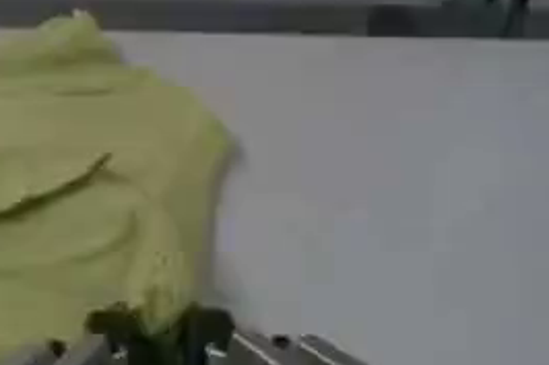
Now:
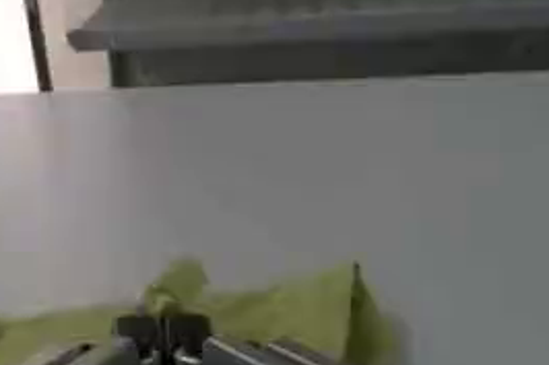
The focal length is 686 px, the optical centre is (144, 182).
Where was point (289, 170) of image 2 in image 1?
[17, 117]
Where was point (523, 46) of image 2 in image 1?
[340, 26]
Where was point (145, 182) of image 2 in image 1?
out of view
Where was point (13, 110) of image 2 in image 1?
out of view
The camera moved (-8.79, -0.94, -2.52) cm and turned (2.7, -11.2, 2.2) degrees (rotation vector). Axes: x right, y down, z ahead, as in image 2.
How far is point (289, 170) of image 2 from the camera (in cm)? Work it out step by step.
In image 1: (17, 117)
Lens distortion: small
With the camera's turn undone = (17, 117) rotated by (-2.7, 11.2, -2.2) degrees = (151, 153)
Shift in x = 151 - 289 = -138 px
Pixels from centre = 151 - 144 = 7 px
Depth = (focal length · move right - pixels from centre · move ahead) / shift = (686 · (-8.79) - 7 · (-2.52)) / (-138) = (-6029.94 - (-17.64)) / (-138) = -6012.3 / (-138) = 43.6 cm
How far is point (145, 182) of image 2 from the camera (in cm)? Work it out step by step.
In image 1: out of view, so can't triangulate
Depth ≈ 43.8 cm
